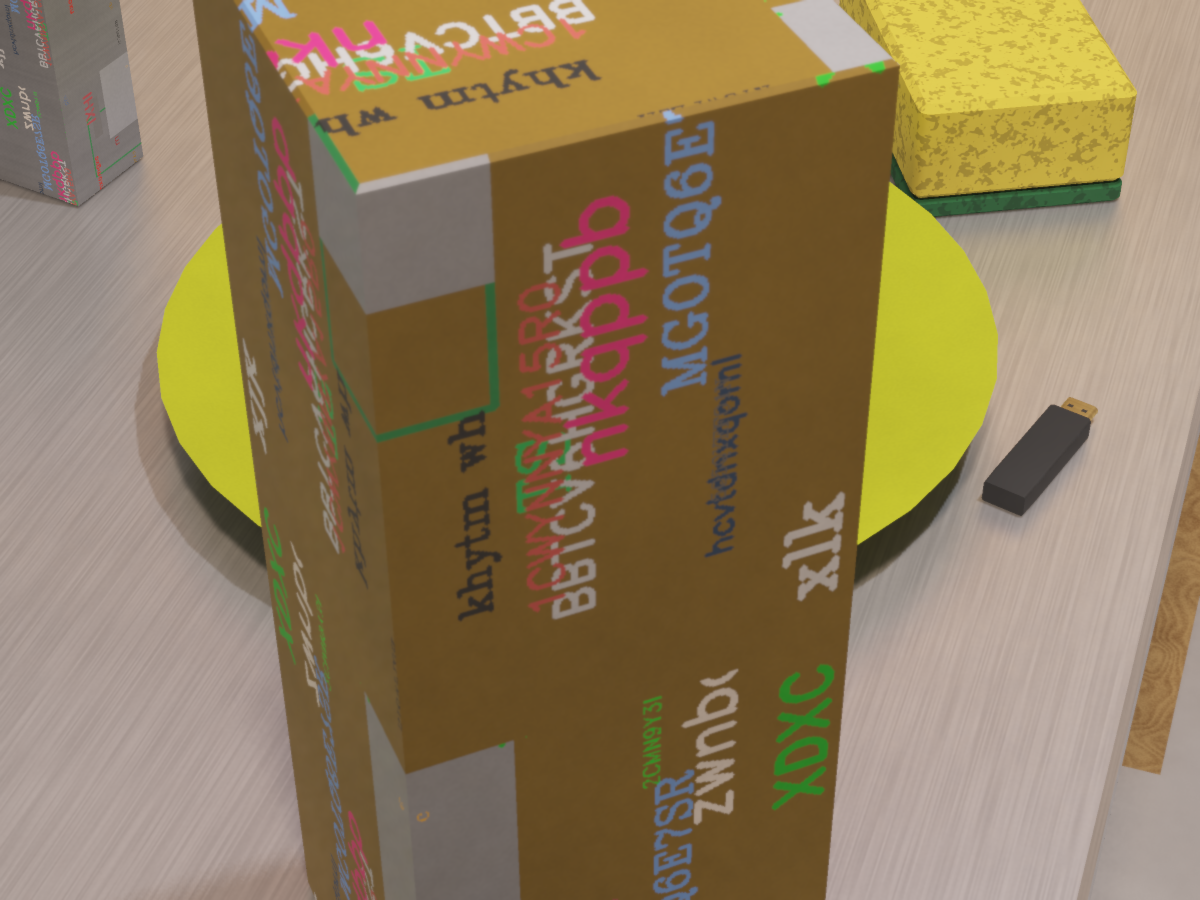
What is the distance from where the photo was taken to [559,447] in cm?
31.3

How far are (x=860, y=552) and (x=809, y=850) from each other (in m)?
0.153

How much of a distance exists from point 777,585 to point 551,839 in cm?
5.4

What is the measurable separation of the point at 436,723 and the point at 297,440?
0.048m

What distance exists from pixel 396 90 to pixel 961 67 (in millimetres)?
366

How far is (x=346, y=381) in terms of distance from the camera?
307 mm

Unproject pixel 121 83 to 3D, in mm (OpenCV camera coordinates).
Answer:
(-131, -101, 643)

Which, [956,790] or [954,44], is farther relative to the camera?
[954,44]

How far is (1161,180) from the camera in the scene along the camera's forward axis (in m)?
0.653

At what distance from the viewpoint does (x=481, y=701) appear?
33.7cm

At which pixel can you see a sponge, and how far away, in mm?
(1002,103), 619 mm

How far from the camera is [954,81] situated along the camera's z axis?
625mm

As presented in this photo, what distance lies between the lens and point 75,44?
2.035ft

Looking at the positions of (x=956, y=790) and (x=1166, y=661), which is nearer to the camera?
(x=956, y=790)

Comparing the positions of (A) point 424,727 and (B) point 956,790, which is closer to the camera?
(A) point 424,727

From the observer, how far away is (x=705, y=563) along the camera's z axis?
1.110 feet

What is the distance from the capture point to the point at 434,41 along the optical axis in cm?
30.0

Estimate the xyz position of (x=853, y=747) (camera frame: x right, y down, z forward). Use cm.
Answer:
(5.3, 6.2, 49.0)
